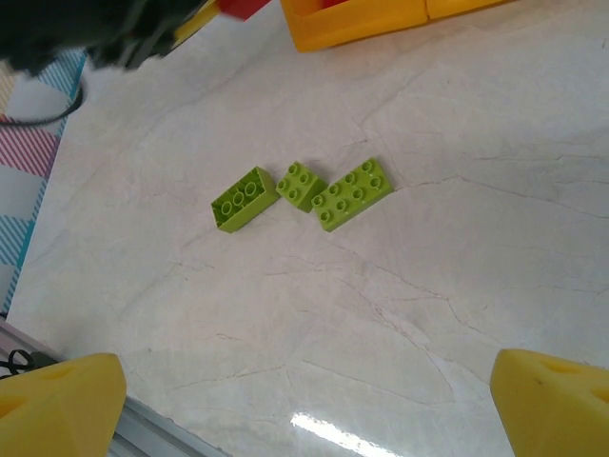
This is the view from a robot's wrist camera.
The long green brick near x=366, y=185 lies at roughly 0.29 metres from the camera.
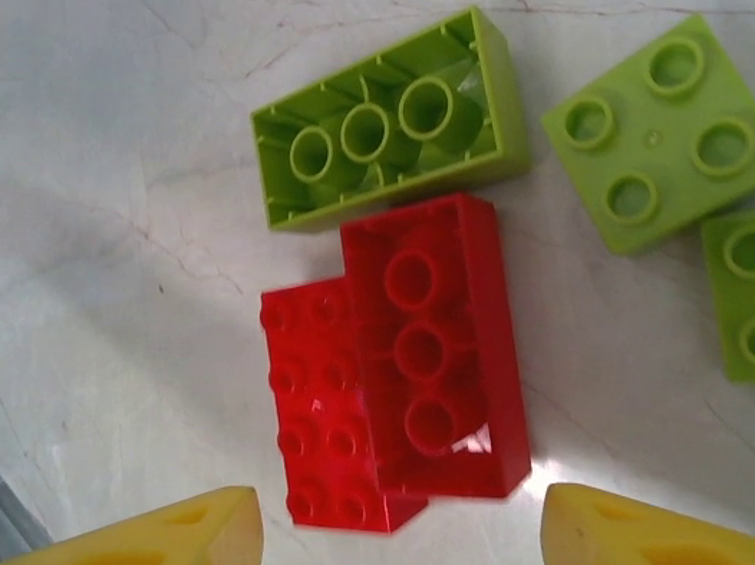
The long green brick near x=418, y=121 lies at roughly 0.12 metres from the camera.
